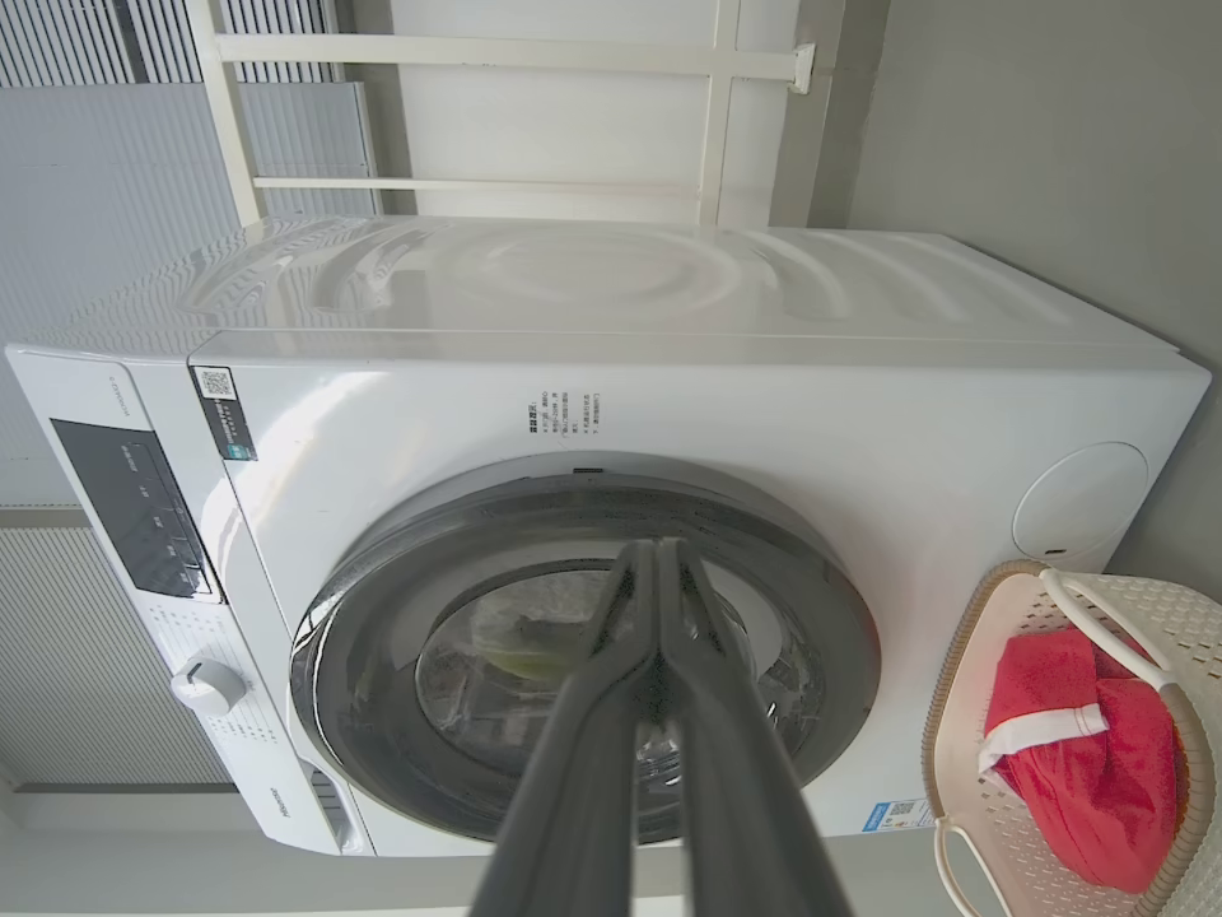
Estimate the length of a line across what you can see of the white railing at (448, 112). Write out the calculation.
True size ~ 79.3 cm
Edges: (211, 112), (728, 112)
Size in pixels = 728 - 211 = 517 px
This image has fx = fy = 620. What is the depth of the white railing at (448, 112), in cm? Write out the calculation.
Depth = focal length * true size / size in pixels = 620 * 79.3 / 517 = 95.1 cm
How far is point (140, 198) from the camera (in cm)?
100.5
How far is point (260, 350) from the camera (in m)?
0.39
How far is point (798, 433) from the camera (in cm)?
41.2
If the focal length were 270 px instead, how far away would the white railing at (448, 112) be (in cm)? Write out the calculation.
Depth = focal length * true size / size in pixels = 270 * 79.3 / 517 = 41.4 cm
